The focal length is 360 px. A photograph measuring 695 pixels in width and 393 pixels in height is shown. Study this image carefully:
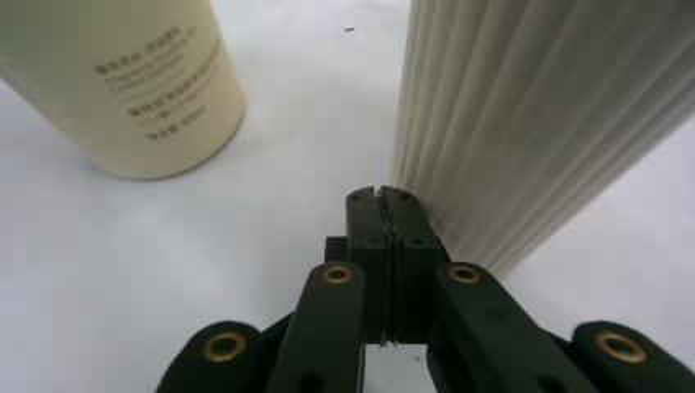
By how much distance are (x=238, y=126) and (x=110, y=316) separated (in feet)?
0.318

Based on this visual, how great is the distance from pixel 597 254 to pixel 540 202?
0.272ft

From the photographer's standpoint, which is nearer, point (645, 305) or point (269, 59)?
point (645, 305)

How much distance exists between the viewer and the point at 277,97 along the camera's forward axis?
18.5 cm

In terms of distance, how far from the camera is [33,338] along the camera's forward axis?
12.8 cm

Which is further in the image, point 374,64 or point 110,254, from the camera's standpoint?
point 374,64

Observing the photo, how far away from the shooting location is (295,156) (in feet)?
0.541

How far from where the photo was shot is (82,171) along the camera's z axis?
0.165 metres

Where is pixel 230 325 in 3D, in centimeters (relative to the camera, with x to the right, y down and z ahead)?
(-2.0, 2.2, 6.1)

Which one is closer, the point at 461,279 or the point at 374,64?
the point at 461,279

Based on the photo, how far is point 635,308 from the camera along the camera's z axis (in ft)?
0.412

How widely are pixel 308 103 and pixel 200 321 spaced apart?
112mm

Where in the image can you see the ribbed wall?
(531, 123)

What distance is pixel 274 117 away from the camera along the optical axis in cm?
17.8

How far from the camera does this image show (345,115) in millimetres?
177

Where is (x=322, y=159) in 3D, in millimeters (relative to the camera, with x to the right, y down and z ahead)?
(-11, -17, 164)

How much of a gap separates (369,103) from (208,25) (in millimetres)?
80

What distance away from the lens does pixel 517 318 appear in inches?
2.30

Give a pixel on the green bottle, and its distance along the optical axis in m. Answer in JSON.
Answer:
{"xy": [130, 81], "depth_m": 0.118}
